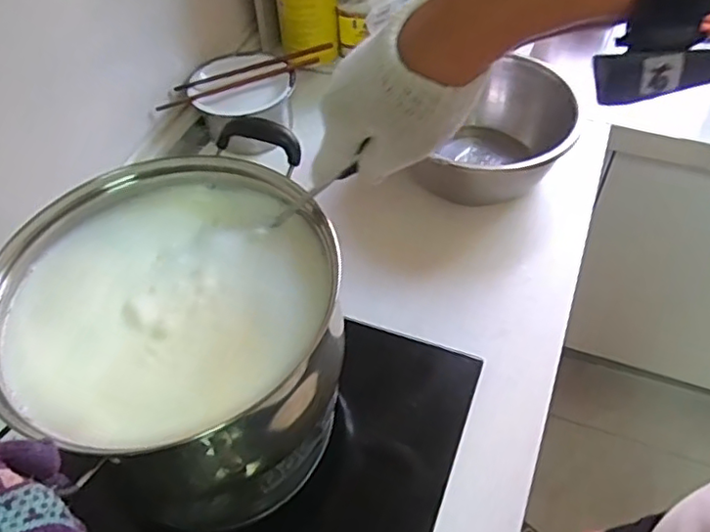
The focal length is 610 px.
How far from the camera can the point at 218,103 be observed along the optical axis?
85.6 cm

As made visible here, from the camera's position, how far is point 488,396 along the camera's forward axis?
0.66 meters

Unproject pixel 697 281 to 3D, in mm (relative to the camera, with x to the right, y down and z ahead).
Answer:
(663, 29, 1180)

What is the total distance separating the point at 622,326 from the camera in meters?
1.34

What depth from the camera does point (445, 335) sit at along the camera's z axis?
692mm

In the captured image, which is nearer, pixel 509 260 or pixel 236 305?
pixel 236 305

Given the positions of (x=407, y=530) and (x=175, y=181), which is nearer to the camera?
(x=175, y=181)

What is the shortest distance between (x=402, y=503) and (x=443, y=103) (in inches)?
27.37

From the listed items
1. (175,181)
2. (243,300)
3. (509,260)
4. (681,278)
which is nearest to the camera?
(243,300)

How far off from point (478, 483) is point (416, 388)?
0.39 m

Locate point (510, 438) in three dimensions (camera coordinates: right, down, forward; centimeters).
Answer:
(16.2, 18.0, 63.8)

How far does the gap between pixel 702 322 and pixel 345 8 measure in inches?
37.20

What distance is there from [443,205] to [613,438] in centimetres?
92.1

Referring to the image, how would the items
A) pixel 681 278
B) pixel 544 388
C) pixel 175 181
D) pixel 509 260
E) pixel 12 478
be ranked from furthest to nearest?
1. pixel 681 278
2. pixel 509 260
3. pixel 544 388
4. pixel 175 181
5. pixel 12 478

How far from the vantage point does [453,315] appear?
0.72 metres

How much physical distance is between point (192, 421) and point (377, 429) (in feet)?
1.80

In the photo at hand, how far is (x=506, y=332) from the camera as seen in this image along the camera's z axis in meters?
0.70

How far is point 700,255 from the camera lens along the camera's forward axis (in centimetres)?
112.1

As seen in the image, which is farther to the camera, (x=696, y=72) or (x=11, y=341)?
(x=11, y=341)

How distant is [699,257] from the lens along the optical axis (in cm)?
112.3

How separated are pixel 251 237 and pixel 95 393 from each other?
17.5 cm

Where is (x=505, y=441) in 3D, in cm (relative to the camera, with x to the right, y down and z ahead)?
(15.6, 18.3, 63.6)

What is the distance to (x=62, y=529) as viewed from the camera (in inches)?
11.74
